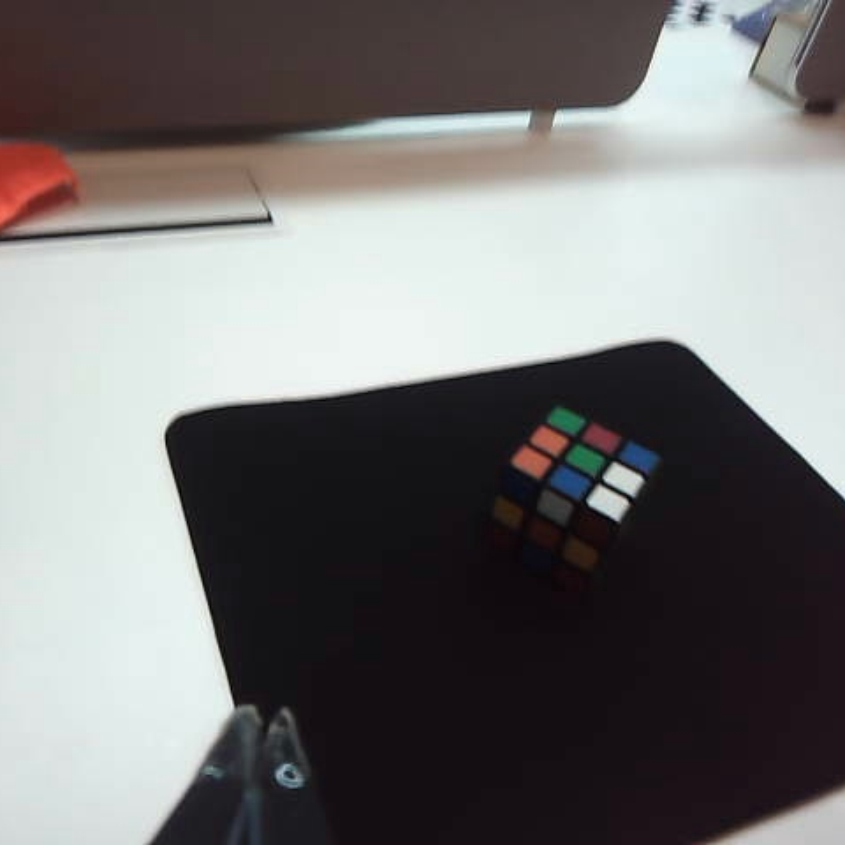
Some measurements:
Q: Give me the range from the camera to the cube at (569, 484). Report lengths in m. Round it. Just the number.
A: 0.37
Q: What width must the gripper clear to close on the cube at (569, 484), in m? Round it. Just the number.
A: 0.06
